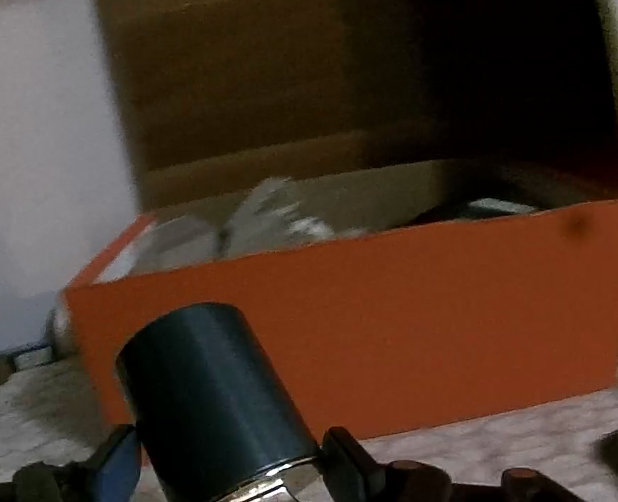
The surface at (40, 80) from the surface at (26, 229), distance? Tell me briefly.
Answer: Best guess: 135 mm.
How far from the surface at (133, 190) is the surface at (16, 260)? Tell me briefly.
Answer: approx 126 mm
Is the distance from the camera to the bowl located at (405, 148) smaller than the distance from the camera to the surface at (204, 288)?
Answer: I can't find the bowl in this picture.
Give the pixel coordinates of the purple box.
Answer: I don't see the purple box anywhere in the frame.
Point to the dark teal cylindrical container, then give the depth in millimeters.
Answer: (216, 409), 122 mm
